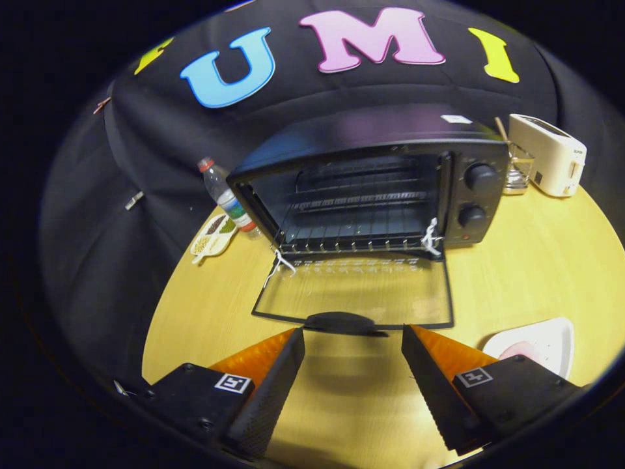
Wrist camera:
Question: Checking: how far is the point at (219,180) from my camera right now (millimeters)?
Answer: 370 mm

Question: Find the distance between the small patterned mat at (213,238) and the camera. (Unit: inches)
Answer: 20.3 in

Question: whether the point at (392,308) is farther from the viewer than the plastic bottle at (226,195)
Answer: no

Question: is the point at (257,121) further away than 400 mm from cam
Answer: yes

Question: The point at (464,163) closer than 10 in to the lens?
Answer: yes

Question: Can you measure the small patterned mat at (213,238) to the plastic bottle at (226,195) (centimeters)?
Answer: 18.7 cm

